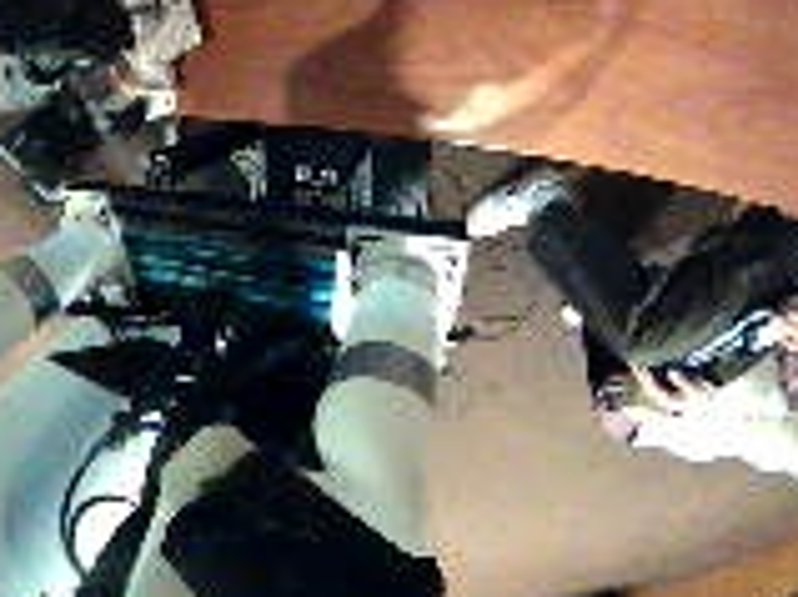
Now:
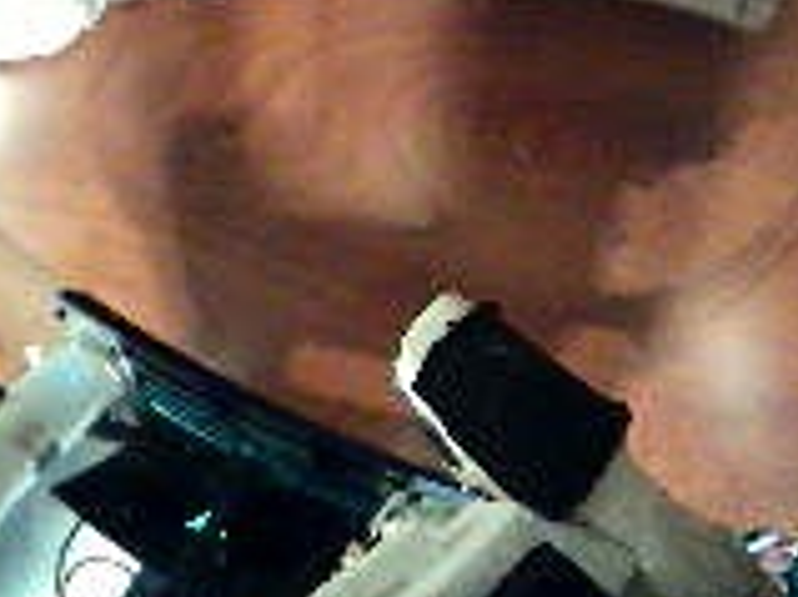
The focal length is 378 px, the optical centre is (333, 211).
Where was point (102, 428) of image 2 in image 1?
[96, 309]
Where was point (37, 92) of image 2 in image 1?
out of view
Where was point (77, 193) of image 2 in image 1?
hidden
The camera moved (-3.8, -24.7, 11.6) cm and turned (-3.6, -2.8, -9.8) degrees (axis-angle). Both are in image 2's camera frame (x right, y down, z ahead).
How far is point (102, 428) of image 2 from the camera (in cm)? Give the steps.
In image 1: (96, 309)
Lens distortion: too large to triangulate
Depth ≈ 43.4 cm
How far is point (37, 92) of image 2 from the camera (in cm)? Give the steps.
In image 1: out of view, so can't triangulate
Depth ≈ 19.8 cm
